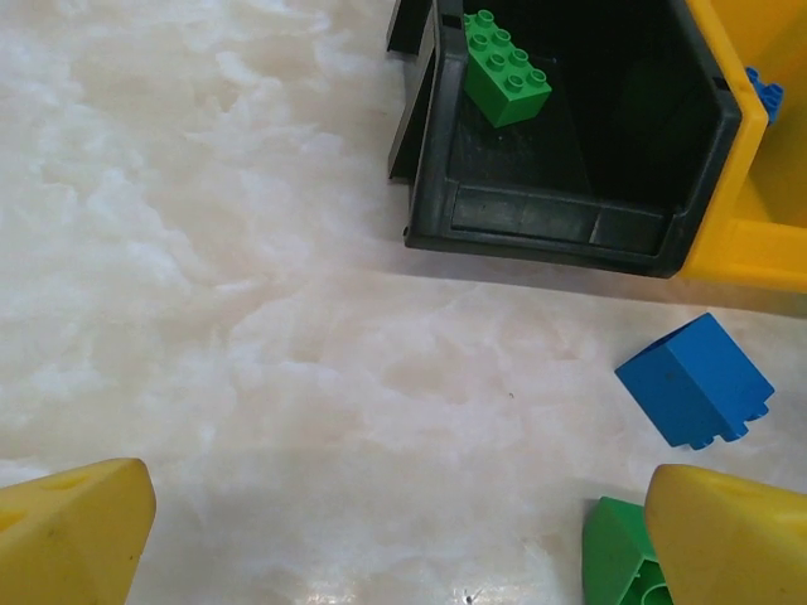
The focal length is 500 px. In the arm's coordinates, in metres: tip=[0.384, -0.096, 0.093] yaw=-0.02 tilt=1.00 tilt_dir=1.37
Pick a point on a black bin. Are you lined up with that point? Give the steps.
Black bin: at (555, 227)
Where the gripper would land if lowered straight down: (329, 529)
Error right in the image ≈ 0.073 m
Error up in the image ≈ 0.107 m
Image right, in the arm's axes = (cos(yaw), sin(yaw)) = (cos(-0.02), sin(-0.02)) = (1.000, -0.020)
Image up, in the arm's axes = (-sin(yaw), cos(yaw)) = (0.020, 1.000)
Move = error right × image right + error up × image up = 0.073 × (1.000, -0.020) + 0.107 × (0.020, 1.000) = (0.075, 0.106) m
Goal = tip + move = (0.384, -0.096) + (0.075, 0.106) = (0.459, 0.010) m
Length of the move = √(0.075² + 0.106²) = 0.130 m
Lined up (within 0.02 m)? 0.130 ≥ 0.02, so no
